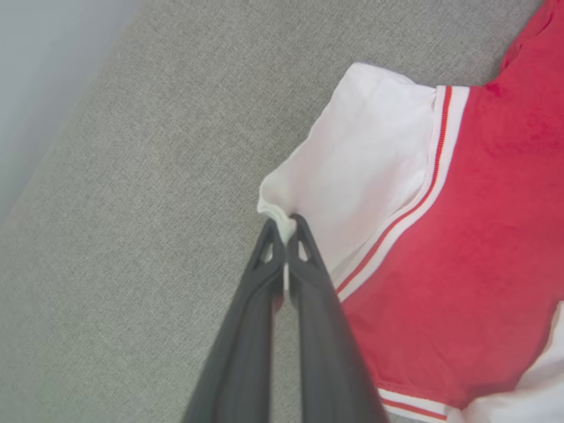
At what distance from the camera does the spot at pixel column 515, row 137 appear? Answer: 16.0 centimetres
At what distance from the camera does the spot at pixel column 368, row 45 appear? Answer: 18.0 centimetres
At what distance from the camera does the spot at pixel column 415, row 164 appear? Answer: 17.4 centimetres
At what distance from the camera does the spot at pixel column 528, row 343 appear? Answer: 17.0 centimetres
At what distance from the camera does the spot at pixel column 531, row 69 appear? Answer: 15.5 centimetres
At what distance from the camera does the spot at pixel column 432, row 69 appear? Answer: 17.1 centimetres
